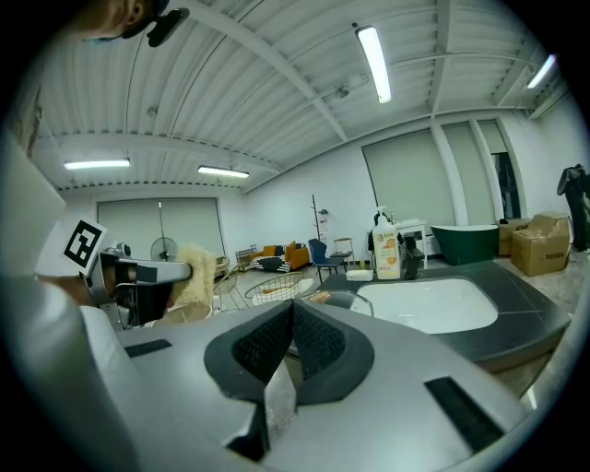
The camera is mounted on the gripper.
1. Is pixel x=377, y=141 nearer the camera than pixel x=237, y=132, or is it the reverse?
Pixel x=237, y=132.
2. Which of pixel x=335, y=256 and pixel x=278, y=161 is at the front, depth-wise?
Pixel x=335, y=256.
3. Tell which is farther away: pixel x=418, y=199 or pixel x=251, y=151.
Pixel x=251, y=151.
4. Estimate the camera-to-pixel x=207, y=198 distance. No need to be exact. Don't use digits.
Fourteen feet.
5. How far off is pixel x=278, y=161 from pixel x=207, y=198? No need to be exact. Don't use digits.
Nine feet.
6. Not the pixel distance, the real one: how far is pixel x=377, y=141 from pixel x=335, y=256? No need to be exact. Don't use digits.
Nine feet.
